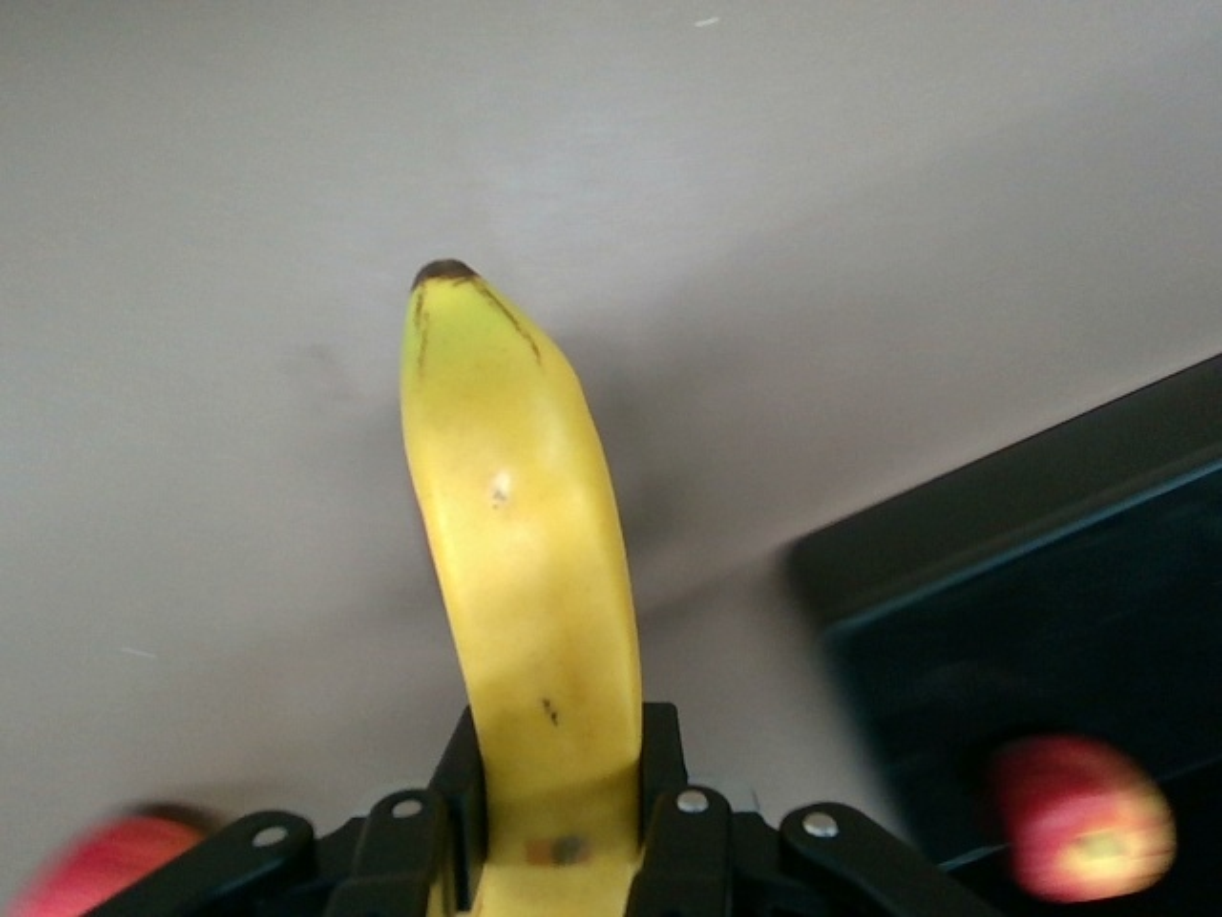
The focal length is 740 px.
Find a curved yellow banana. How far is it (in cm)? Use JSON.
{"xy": [510, 478], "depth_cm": 12.1}
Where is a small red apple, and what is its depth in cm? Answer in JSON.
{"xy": [1089, 826], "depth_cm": 33.6}
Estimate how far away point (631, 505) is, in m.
0.354
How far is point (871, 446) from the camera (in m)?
0.354
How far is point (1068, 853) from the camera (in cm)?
33.9
